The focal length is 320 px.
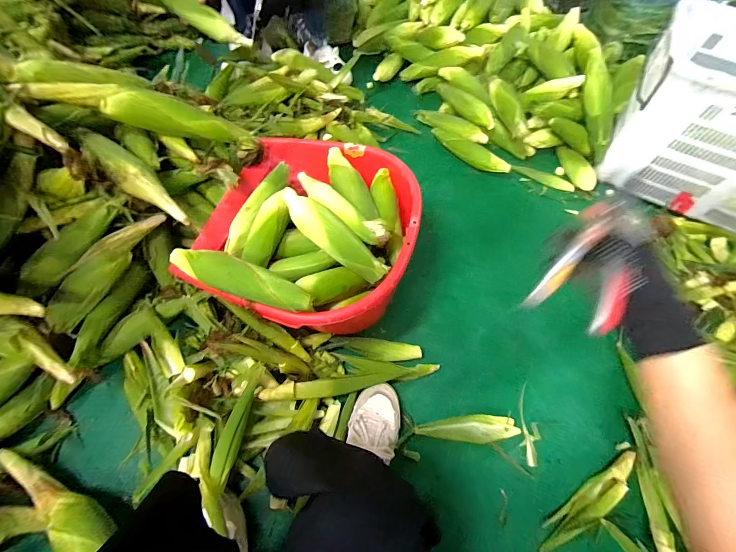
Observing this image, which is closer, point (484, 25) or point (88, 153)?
point (88, 153)

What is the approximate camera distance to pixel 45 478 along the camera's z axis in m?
0.58

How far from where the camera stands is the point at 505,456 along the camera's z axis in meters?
0.66

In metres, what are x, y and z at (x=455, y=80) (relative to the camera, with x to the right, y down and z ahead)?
(0.294, -0.659, 1.074)

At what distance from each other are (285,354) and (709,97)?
1100mm

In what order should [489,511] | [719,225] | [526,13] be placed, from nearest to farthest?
[489,511] < [719,225] < [526,13]

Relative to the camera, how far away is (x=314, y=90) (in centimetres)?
98.1

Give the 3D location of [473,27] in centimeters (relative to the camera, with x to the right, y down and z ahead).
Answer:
(35.0, -82.5, 105.6)

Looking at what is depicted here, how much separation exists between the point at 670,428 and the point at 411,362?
483 mm

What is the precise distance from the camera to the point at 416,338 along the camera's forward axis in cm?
78.1

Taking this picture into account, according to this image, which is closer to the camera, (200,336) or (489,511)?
(489,511)

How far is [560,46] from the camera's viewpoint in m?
1.01

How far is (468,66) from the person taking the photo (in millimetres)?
1109

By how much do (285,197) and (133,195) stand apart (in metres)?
0.28

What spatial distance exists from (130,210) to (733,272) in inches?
53.84

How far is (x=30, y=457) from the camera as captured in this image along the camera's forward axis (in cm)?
61.7

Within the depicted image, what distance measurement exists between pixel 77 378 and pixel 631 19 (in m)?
2.10

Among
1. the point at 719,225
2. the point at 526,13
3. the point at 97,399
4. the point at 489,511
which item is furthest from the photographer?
the point at 526,13

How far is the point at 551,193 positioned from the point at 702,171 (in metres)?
0.34

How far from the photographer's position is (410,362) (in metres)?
0.73

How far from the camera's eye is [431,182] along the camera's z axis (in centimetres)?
101.4

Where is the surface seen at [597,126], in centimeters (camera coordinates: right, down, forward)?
(65.3, -42.5, 90.6)
